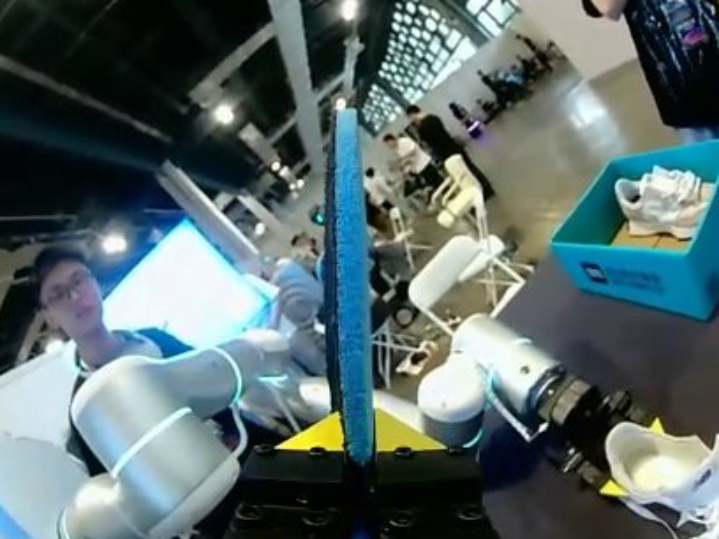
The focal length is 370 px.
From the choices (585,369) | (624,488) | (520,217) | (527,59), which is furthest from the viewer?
(527,59)

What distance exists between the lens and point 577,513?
1.167 ft

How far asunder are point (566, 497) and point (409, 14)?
7.655 m

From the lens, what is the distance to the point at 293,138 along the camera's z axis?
6.786 metres

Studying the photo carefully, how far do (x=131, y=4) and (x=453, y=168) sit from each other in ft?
13.035

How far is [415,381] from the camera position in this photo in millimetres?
2614

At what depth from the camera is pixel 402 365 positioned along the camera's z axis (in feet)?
9.539

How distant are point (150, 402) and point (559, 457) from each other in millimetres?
564

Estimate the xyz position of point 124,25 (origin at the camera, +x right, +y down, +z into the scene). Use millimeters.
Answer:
(-2717, -2824, 2937)

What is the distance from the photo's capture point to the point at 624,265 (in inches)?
19.96

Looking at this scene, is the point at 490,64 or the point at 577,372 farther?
the point at 490,64

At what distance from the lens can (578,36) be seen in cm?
418.3

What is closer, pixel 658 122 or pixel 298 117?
pixel 658 122

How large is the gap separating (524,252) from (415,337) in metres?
1.201

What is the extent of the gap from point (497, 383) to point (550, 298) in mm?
407

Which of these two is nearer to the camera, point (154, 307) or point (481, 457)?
point (481, 457)

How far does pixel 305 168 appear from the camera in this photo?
6.874 m

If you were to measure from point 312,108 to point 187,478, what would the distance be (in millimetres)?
7187

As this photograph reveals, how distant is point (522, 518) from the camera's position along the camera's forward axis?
0.421 metres

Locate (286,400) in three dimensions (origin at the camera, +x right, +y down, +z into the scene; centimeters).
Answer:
(-13.6, 24.2, 64.7)

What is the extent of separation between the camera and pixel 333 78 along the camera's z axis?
6.574 metres

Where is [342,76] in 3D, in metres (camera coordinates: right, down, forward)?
(-0.334, -3.780, 6.573)

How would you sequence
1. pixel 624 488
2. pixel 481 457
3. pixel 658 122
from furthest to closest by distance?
pixel 658 122
pixel 481 457
pixel 624 488
